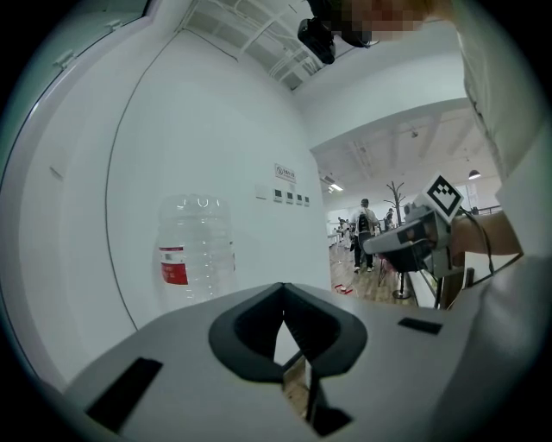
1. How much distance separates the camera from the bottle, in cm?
31
